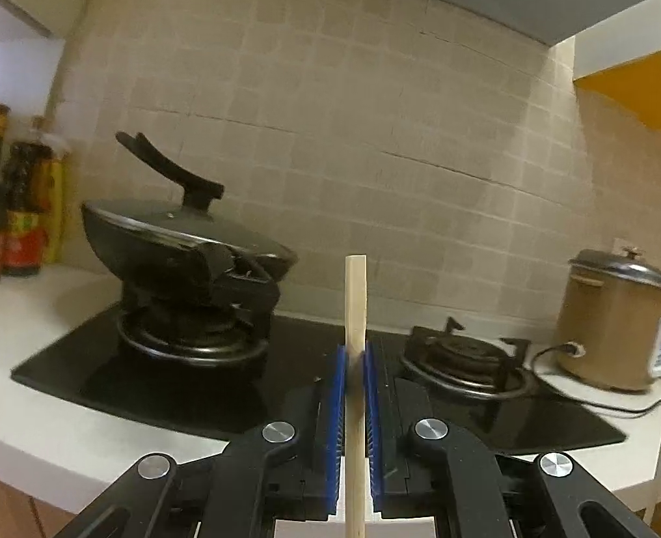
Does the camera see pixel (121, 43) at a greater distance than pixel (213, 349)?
Yes.
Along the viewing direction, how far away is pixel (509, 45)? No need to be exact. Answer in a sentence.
It's about 0.80 m away.
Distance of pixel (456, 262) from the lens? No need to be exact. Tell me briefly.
About 0.87 m.
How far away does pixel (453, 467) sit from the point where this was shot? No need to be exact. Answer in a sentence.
I'd estimate 0.07 m.
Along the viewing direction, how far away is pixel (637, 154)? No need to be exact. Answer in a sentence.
That's 0.88 m.
